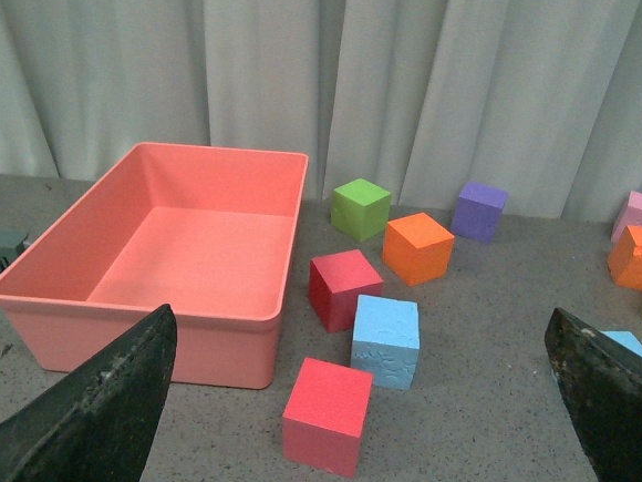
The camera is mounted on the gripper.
Q1. Give the depth of point (x=230, y=183) relative to the camera.
[a] 218.0 cm [b] 64.2 cm [c] 145.1 cm [d] 96.5 cm
A1. b

Q2. Give the depth of point (x=6, y=30) relative to the camera.
[a] 33.6 cm [b] 114.8 cm [c] 62.1 cm [d] 212.1 cm
A2. c

Q3. Give the depth of point (x=578, y=327) relative to the camera.
[a] 9.0 cm [b] 5.6 cm [c] 3.5 cm
A3. a

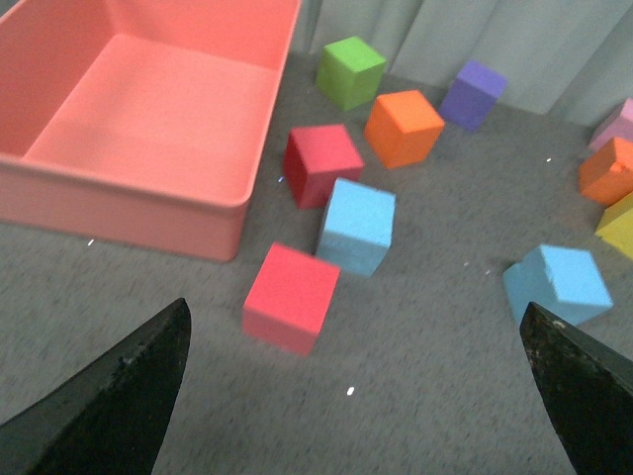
Q4. Give the depth of point (x=368, y=48) relative to the camera.
[a] 51.3 cm [b] 24.1 cm
A4. a

Q5. Give the depth of point (x=18, y=322) relative to the camera.
[a] 9.5 cm [b] 30.2 cm [c] 16.9 cm
A5. b

Q6. Give the depth of point (x=365, y=292) relative to the camera.
[a] 55.1 cm [b] 38.0 cm
A6. b

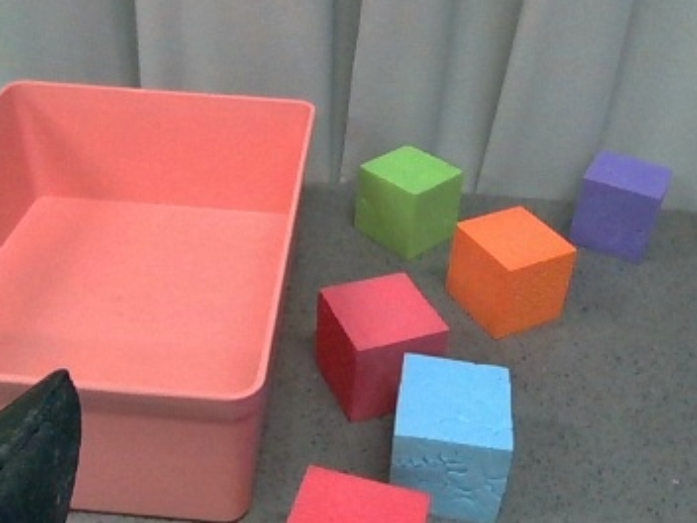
Q7. Give the depth of point (x=250, y=12) relative to the camera.
[a] 64.4 cm [b] 41.5 cm
A7. a

Q8. Give the depth of point (x=6, y=383) relative to the camera.
[a] 4.6 cm [b] 34.2 cm [c] 17.5 cm [d] 9.0 cm
A8. b

Q9. Give the depth of point (x=515, y=357) relative to the camera.
[a] 38.3 cm [b] 54.3 cm
A9. b

